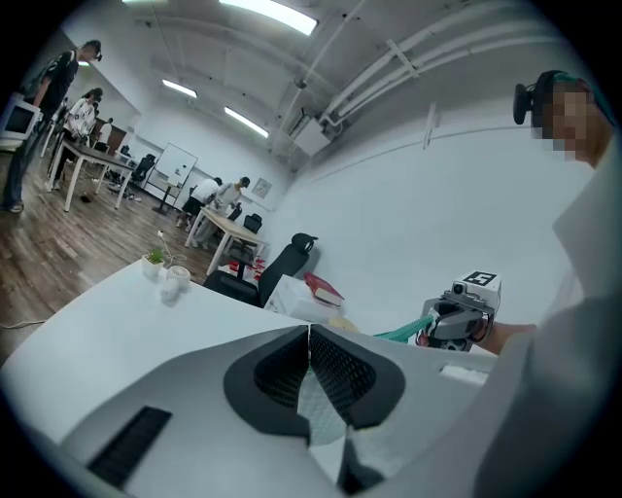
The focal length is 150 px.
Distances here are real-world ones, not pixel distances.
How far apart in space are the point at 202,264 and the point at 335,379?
265.8cm

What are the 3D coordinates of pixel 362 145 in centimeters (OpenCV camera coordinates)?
(66.3, -133.3, 157.0)

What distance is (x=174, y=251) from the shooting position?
1.782m

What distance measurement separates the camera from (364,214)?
103.2 cm

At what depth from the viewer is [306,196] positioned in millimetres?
2449

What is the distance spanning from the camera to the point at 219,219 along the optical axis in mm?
2143

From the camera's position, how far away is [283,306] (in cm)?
75.1

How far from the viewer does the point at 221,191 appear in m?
2.439

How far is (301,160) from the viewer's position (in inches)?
152.82

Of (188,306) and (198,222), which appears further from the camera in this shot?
(198,222)

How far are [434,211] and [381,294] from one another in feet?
1.622

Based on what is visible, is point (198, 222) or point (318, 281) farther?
point (198, 222)

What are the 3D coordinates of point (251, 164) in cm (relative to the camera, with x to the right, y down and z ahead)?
(-183.1, -266.4, 400.5)

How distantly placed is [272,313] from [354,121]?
3.095m

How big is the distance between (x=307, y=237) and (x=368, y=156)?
43.09 inches

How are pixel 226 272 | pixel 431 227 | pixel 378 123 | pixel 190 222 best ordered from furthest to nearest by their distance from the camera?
pixel 190 222
pixel 378 123
pixel 226 272
pixel 431 227

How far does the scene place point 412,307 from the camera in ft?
1.686
